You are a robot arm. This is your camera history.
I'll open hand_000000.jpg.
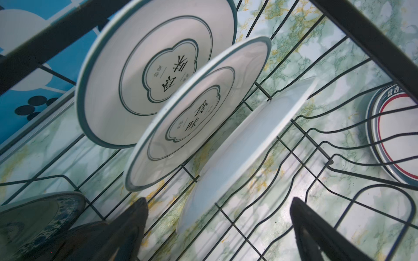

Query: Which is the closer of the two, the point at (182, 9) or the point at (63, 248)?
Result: point at (182, 9)
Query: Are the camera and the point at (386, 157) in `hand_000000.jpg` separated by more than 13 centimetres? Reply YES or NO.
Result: YES.
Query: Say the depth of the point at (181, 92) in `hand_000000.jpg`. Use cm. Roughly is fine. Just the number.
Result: 8
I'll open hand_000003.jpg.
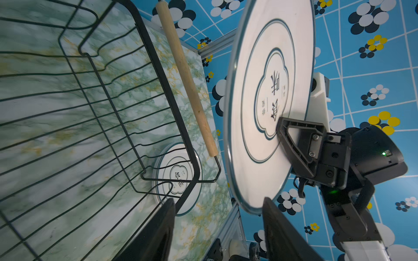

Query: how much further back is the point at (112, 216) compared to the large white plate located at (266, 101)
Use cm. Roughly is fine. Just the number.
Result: 15
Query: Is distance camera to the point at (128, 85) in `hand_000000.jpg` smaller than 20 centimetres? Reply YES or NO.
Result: YES.
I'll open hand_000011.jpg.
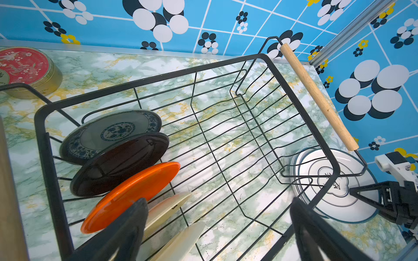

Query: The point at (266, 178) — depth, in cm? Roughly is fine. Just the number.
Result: 41
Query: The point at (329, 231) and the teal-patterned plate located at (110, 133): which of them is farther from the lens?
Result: teal-patterned plate located at (110, 133)
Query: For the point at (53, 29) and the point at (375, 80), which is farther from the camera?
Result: point at (375, 80)
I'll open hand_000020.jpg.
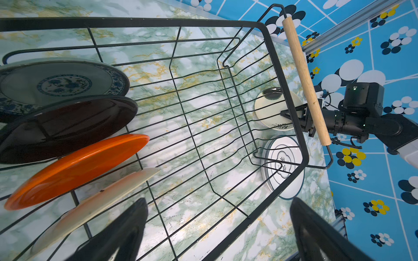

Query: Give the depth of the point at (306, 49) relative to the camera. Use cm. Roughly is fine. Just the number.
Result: 72
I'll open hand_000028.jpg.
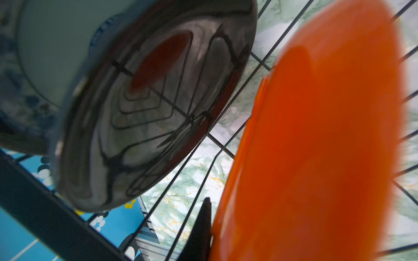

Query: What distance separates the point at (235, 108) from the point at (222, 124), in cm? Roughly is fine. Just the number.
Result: 3
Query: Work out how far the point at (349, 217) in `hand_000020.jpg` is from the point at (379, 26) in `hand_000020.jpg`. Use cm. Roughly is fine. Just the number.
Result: 71
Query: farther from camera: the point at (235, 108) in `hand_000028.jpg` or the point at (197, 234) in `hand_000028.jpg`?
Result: point at (235, 108) in `hand_000028.jpg`
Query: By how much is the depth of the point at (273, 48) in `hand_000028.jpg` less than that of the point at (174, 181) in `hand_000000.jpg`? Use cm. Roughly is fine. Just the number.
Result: 8
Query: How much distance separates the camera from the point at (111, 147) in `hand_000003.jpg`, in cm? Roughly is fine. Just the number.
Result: 29
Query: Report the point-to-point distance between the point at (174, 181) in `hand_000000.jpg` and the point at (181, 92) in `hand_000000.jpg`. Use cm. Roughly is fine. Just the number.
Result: 19
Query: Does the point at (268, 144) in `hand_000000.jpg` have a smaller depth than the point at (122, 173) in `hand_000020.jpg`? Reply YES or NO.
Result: YES.
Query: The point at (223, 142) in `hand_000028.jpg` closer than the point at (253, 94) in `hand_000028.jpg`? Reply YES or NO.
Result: NO.
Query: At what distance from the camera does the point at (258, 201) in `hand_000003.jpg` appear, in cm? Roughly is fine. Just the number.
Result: 12
